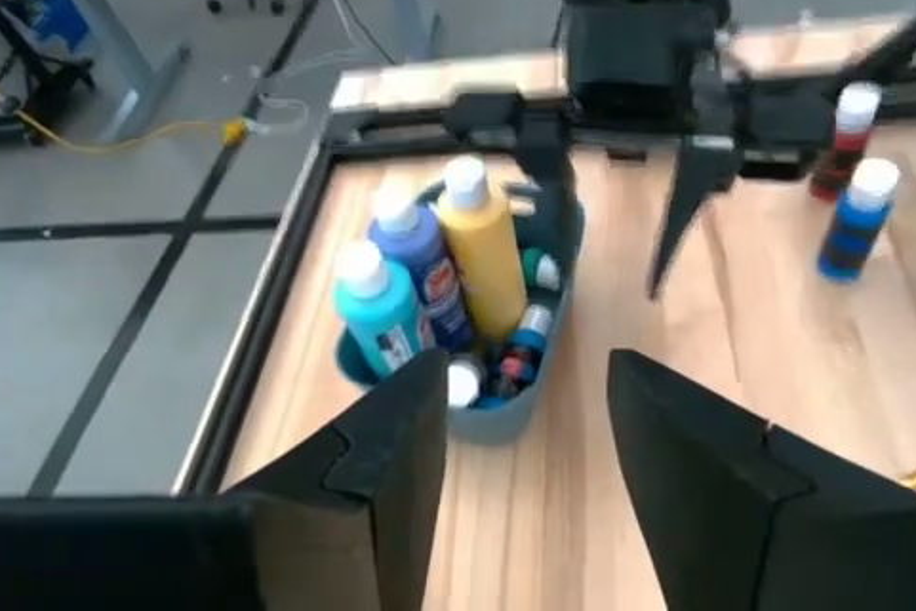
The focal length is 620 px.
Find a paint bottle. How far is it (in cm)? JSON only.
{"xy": [861, 212], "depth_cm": 43.7}
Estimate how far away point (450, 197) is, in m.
0.415
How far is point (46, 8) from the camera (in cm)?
279.0
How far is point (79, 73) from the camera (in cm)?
272.7
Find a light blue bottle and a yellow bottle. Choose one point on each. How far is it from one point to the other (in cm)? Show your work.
Light blue bottle: at (379, 309), depth ~ 37.7 cm
Yellow bottle: at (473, 204), depth ~ 40.9 cm
Gap in the image plane ~ 8.8 cm
Depth gap = 40.9 - 37.7 = 3.2 cm
Straight-line distance = sqrt(gap in the image plane**2 + depth gap**2) = sqrt(8.8**2 + 3.2**2) = 9.4 cm
